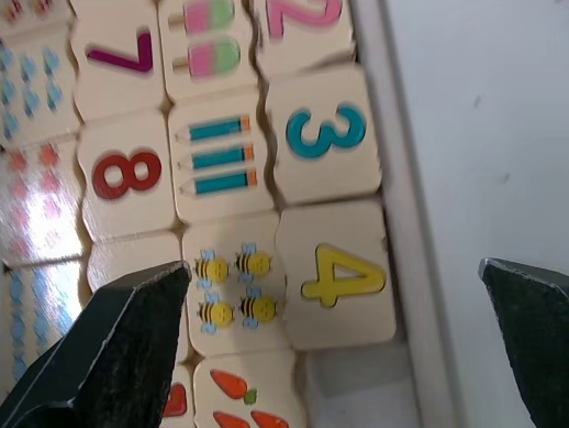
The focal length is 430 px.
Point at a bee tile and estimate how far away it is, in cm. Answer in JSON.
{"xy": [231, 287], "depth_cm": 11.3}
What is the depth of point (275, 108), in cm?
11.7
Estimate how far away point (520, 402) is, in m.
0.102
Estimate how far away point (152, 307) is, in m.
0.079
